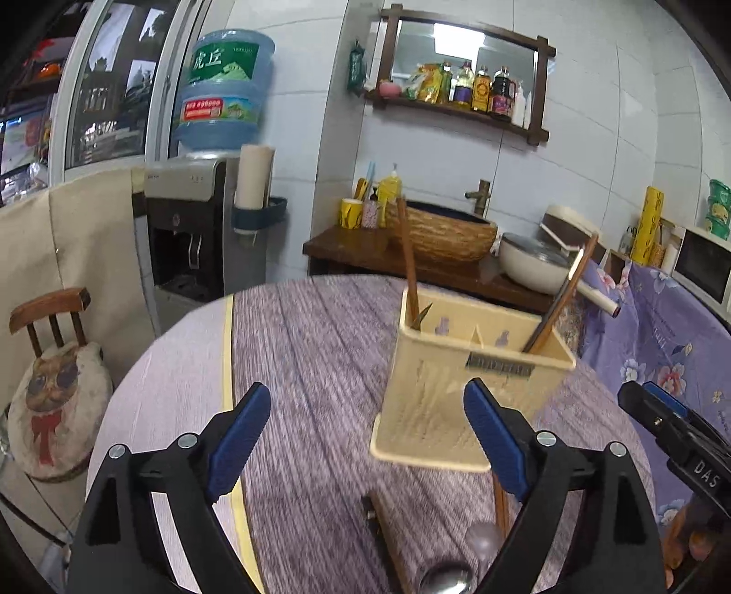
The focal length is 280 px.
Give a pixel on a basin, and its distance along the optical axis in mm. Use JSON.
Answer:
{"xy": [442, 234], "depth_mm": 735}

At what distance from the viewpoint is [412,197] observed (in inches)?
43.26

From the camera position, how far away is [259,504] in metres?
0.180

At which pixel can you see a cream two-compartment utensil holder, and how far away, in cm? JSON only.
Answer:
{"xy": [437, 393], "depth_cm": 19.2}

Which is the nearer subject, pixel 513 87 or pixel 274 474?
pixel 274 474

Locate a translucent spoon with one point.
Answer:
(483, 538)

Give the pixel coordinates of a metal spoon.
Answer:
(445, 580)

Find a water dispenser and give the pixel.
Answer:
[200, 229]

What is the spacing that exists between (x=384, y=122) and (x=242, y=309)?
3.230 ft

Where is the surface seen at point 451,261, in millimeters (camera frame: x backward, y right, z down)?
(-795, 251, -135)

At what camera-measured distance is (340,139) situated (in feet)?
2.806

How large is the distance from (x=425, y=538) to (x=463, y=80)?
126.6 cm

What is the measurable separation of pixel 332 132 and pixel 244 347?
2.440ft

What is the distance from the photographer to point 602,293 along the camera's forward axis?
22.86 inches

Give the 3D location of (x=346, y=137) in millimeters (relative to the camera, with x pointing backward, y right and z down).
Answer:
(-901, -72, -627)

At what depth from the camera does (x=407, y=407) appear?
20.4cm

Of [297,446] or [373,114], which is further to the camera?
[373,114]

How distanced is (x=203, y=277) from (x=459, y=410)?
2.454ft

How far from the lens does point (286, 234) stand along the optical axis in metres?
0.875

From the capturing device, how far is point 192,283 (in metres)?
0.789

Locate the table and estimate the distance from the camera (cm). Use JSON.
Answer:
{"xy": [319, 329], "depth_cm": 42.2}

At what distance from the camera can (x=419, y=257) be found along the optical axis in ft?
2.661

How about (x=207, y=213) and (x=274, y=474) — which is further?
(x=207, y=213)
